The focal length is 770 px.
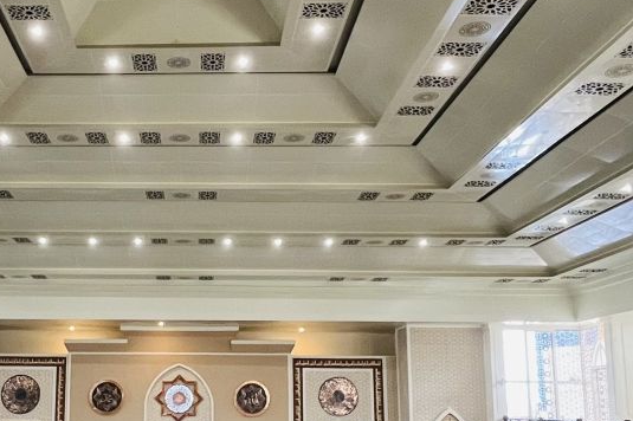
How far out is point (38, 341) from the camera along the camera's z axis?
17.5 meters

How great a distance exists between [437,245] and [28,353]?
9954 millimetres

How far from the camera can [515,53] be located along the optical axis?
26.5ft

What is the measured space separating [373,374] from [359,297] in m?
2.96

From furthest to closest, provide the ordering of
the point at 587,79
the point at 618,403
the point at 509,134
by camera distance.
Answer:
the point at 618,403 → the point at 509,134 → the point at 587,79

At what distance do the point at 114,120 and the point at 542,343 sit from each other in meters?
12.9

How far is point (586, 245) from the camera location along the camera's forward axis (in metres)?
14.2

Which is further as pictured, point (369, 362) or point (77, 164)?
point (369, 362)

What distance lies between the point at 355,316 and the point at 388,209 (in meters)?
4.61

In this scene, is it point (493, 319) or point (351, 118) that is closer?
point (351, 118)

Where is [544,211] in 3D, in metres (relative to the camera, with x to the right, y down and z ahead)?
(3.30, 0.04, 12.29)

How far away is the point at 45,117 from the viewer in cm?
912

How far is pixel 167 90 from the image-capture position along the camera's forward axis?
9125 millimetres

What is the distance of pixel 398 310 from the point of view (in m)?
17.1

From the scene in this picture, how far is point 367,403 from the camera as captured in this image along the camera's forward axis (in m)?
18.7

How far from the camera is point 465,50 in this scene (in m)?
7.98

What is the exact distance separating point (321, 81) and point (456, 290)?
901 centimetres

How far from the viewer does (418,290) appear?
56.1ft

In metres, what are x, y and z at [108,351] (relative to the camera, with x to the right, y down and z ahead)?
(-4.97, 3.39, 17.65)

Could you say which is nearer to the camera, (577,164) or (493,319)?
(577,164)

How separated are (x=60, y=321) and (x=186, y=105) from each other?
28.1 feet

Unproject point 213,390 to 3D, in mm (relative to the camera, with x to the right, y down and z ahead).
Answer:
(-2472, 4346, 18063)

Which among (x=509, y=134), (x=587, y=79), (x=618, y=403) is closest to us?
(x=587, y=79)
